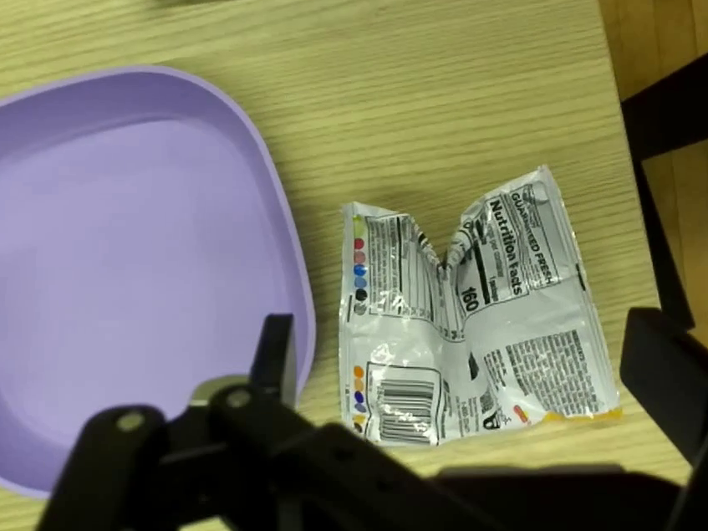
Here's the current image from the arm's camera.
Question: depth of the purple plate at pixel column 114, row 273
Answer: Depth: 30.1cm.

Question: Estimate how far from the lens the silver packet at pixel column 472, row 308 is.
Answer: The camera is 26.9cm from the silver packet at pixel column 472, row 308.

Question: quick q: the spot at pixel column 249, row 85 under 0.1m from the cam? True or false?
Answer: False.

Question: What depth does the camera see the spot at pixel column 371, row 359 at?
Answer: Roughly 27.8cm.

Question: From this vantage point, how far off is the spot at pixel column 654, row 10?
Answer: Somewhere near 102.6cm.

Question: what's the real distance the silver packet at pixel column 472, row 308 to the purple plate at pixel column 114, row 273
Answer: Close to 17.5cm.

